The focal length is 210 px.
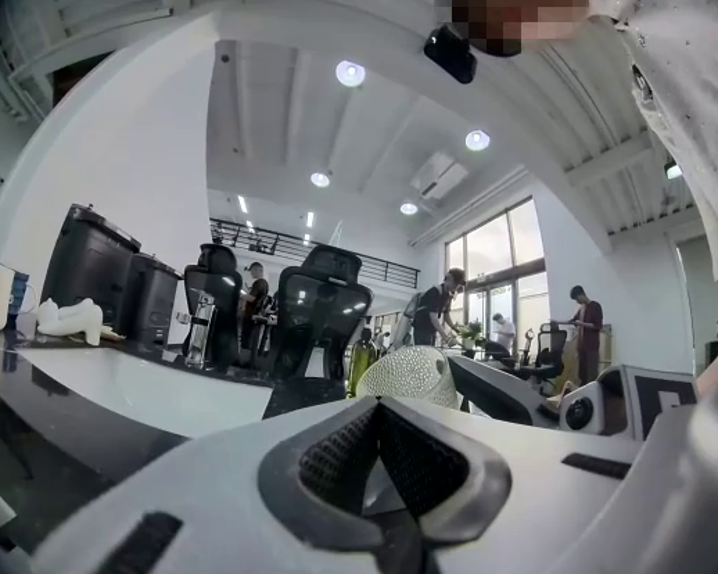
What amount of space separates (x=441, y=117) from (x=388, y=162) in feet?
5.969

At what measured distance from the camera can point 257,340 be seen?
3.872 ft

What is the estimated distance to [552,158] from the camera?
133.9 centimetres

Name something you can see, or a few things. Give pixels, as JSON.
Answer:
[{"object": "white basket", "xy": [406, 377]}]

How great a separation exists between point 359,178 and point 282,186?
2.364 m

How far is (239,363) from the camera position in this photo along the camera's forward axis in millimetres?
1221

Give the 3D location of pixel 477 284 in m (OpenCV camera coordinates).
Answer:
(2.982, -0.071, 4.793)

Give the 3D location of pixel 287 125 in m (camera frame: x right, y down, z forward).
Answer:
(-1.872, -4.101, 4.508)

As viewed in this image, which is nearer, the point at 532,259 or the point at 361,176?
the point at 532,259

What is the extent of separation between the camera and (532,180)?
3455 millimetres

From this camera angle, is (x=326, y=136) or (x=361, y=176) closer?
(x=326, y=136)

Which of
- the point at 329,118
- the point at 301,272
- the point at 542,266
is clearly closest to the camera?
the point at 301,272

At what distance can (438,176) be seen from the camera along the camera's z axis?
4.958 metres

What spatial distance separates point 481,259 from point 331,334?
505.4 centimetres

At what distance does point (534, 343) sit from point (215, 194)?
29.973 ft

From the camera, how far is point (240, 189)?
5.715 meters

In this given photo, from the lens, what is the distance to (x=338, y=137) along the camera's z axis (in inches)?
187.67

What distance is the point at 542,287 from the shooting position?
3248 mm
